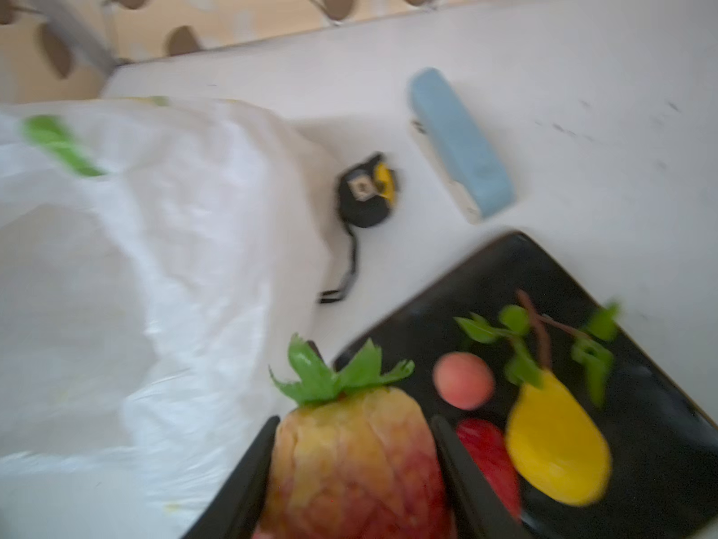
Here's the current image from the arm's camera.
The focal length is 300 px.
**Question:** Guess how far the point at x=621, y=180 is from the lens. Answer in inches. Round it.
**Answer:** 11

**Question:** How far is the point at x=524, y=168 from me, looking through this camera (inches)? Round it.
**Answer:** 12

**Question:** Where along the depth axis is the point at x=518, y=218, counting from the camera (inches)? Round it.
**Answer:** 11

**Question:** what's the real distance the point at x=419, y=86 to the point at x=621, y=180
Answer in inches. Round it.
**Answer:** 8

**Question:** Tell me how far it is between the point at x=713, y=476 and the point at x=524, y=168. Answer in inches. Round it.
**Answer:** 10

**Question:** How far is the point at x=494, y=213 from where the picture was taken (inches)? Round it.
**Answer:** 11

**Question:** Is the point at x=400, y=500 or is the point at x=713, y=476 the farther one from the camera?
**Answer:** point at x=713, y=476

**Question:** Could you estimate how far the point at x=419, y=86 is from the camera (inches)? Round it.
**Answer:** 11

